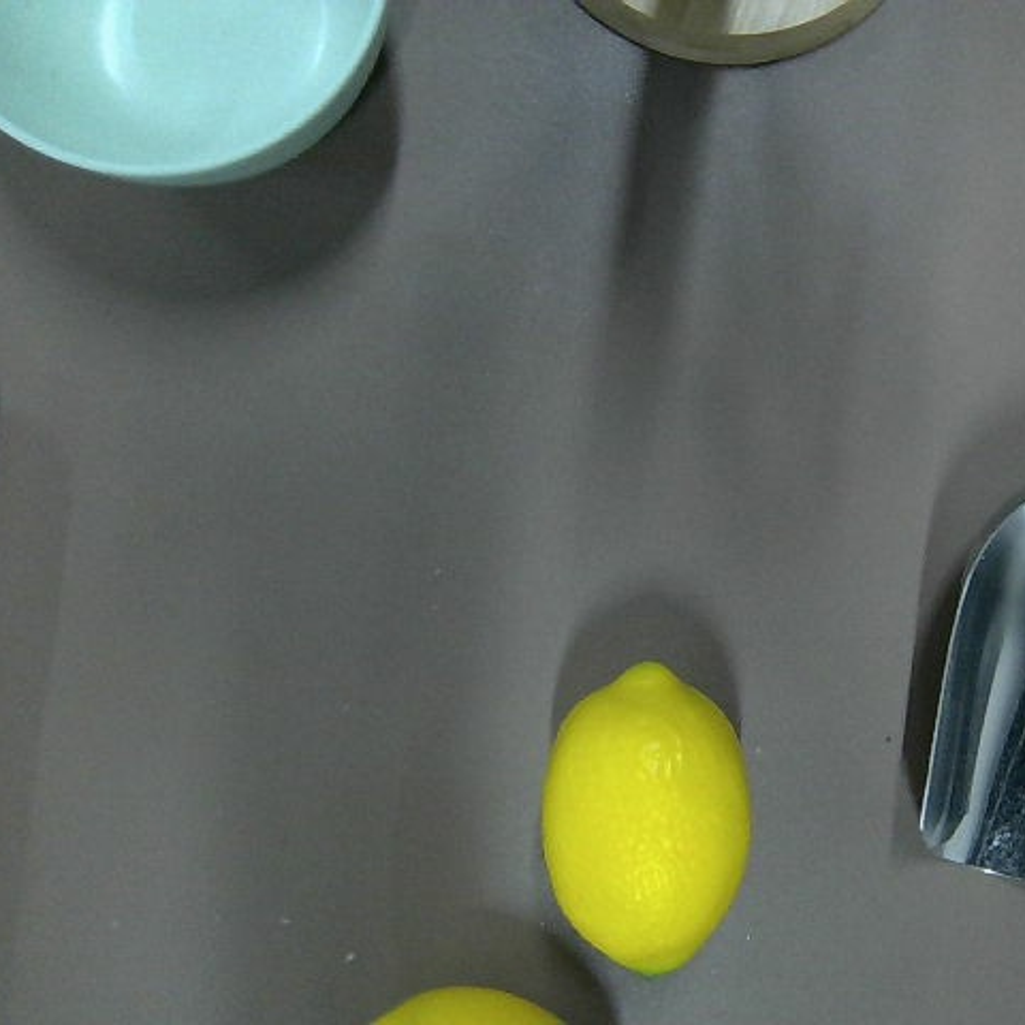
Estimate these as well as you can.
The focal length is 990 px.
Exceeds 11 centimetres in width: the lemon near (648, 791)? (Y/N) N
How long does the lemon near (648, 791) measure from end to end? Roughly 9 centimetres.
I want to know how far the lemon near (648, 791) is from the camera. 28 centimetres or so.
